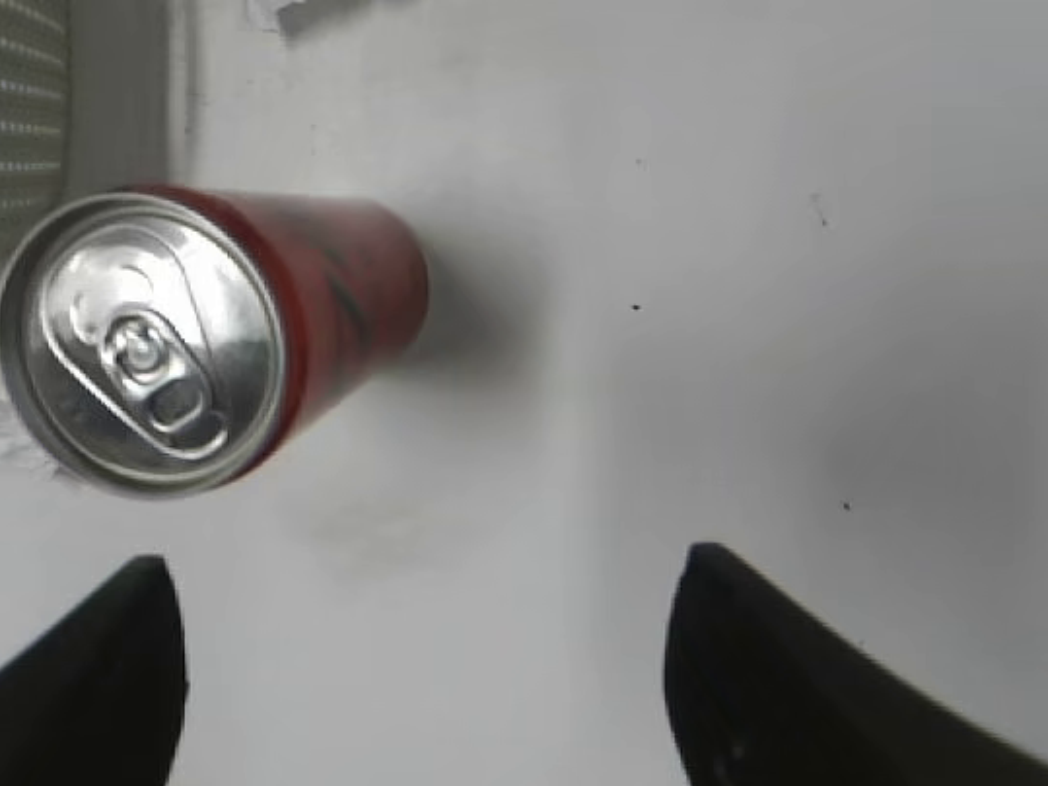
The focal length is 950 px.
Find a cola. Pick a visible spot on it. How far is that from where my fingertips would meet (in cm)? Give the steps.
Where the fingertips would meet: at (428, 631), depth ≈ 12.1 cm
Cola: at (191, 331), depth ≈ 16.8 cm
Ahead = object depth − fingertip depth = 16.8 − 12.1 = 4.7 cm
Right of the fingertips ≈ -4.2 cm
Down from the fingertips ≈ -4.3 cm
Straight-line distance = √(ahead² + right² + down²) = √(4.7² + (-4.2)² + (-4.3)²) = 7.6 cm
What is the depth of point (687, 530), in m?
0.303
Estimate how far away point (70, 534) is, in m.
0.343
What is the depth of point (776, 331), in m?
0.285
